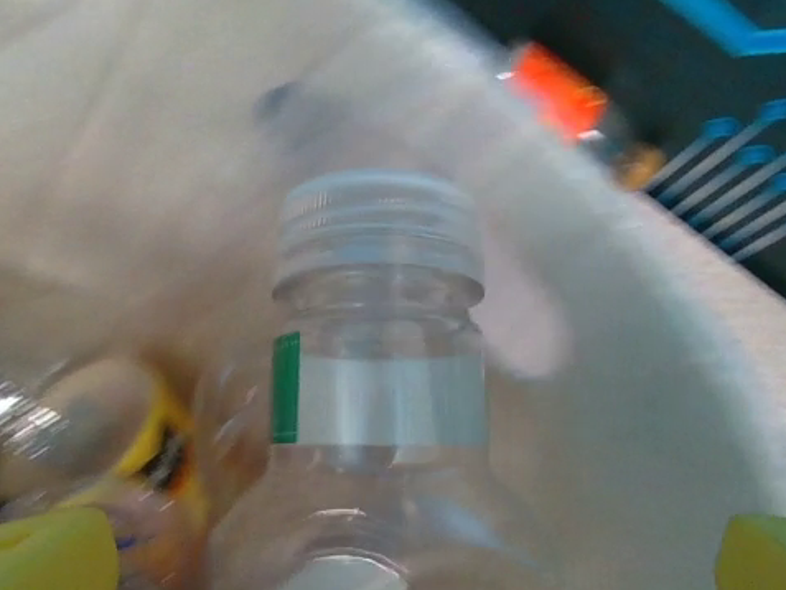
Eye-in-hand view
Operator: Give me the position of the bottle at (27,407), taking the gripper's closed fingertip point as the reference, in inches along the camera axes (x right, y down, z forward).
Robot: (-4.9, -0.1, 4.5)
